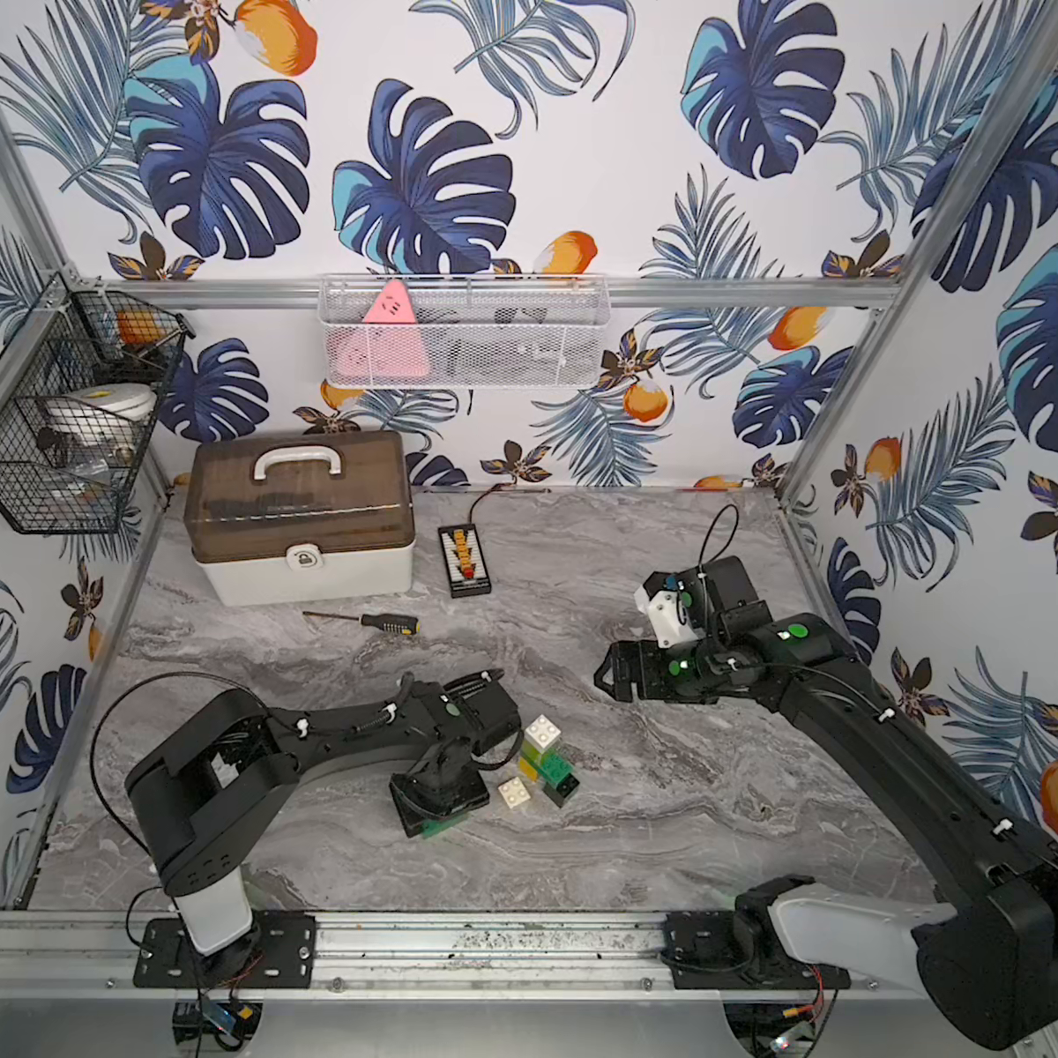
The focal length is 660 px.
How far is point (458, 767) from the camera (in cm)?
67.4
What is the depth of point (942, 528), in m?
0.884
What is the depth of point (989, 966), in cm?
40.5
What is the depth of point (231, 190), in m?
0.855
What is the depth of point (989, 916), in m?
0.395
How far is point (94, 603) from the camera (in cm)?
106.0
